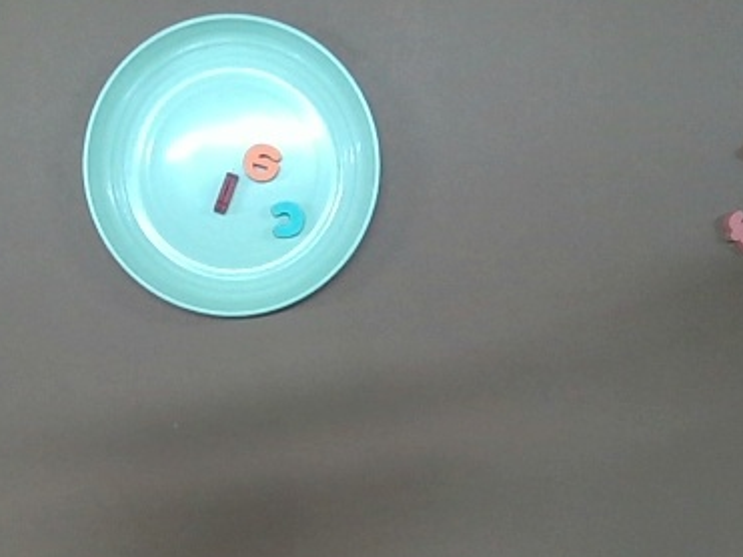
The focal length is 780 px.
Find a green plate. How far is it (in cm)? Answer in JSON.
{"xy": [139, 227], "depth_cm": 53.3}
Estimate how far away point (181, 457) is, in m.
0.568
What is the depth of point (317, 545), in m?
0.576
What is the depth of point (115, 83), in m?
0.508
